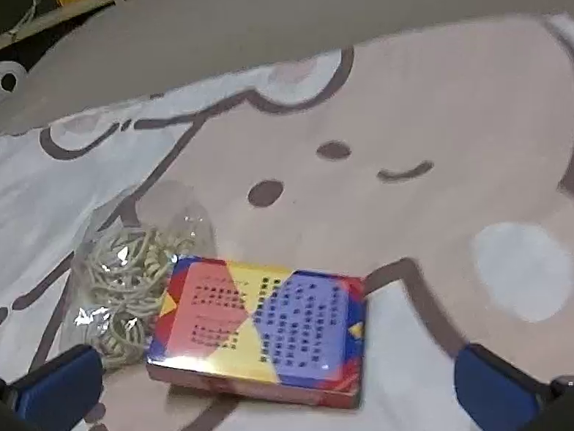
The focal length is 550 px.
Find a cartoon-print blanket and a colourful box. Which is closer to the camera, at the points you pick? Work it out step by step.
Cartoon-print blanket: at (480, 166), depth ≈ 29.7 cm
Colourful box: at (236, 328), depth ≈ 22.6 cm
Compare the depths: 22.6 < 29.7
Answer: colourful box
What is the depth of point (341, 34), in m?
0.536
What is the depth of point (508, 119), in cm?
31.5
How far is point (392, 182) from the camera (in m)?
0.313
